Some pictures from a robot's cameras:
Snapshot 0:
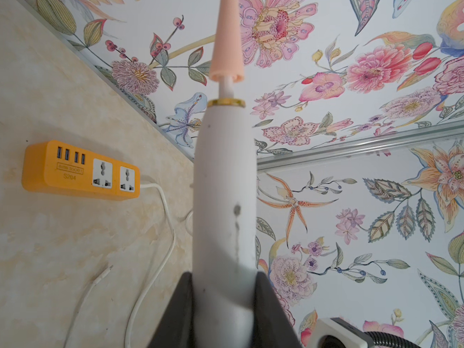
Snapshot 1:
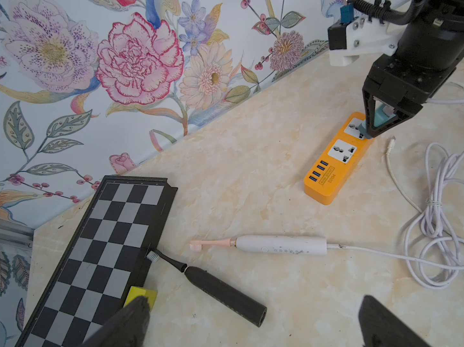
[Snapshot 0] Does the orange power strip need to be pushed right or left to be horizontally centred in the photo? right
